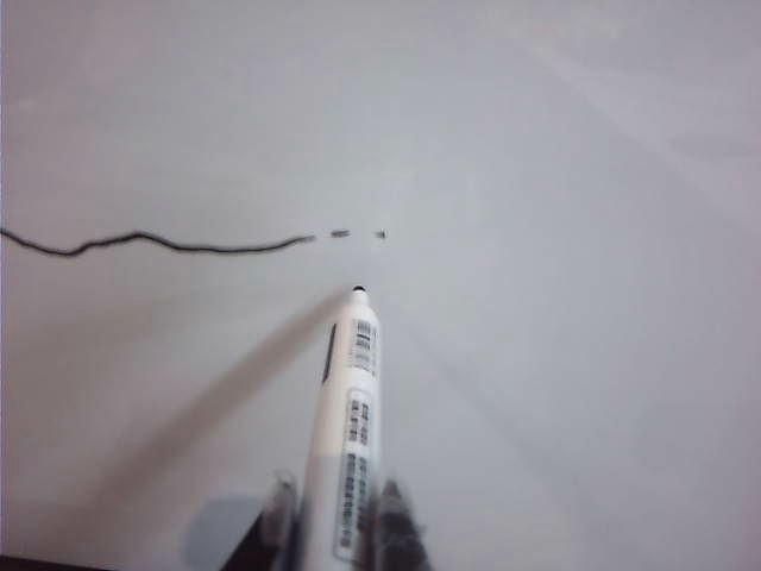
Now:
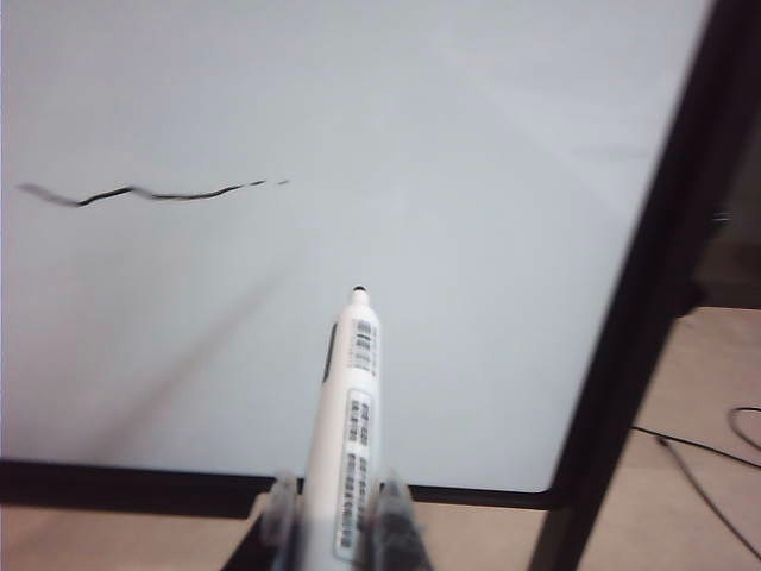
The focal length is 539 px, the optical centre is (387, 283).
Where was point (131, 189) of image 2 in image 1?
[140, 236]
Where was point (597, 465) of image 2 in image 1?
out of view
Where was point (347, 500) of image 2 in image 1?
moved
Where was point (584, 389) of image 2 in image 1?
out of view
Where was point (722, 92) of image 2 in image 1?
out of view
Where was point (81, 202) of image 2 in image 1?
[71, 253]
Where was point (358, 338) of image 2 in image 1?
moved
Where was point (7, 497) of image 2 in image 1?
out of view
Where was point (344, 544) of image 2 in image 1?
moved
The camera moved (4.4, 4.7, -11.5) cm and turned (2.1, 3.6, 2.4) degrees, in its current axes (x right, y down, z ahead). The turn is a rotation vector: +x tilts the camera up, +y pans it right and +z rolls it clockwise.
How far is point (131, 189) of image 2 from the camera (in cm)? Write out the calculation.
In image 1: (140, 236)
Lens distortion: small
Corrected for the turn = (140, 236) rotated by (-2.1, -3.6, -2.4) degrees = (97, 266)
Shift in y = 266 - 189 = 77 px
Pixels from centre = 266 - 283 = -17 px
Depth = (focal length · move down - pixels from centre · move ahead) / shift = (539 · 4.7 - (-17) · (-11.5)) / 77 = (2533.3 - 195.5) / 77 = 2337.8 / 77 = 30.4 cm
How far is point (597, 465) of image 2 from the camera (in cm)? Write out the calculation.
In image 1: out of view, so can't triangulate
Estimated depth ≈ 37.8 cm
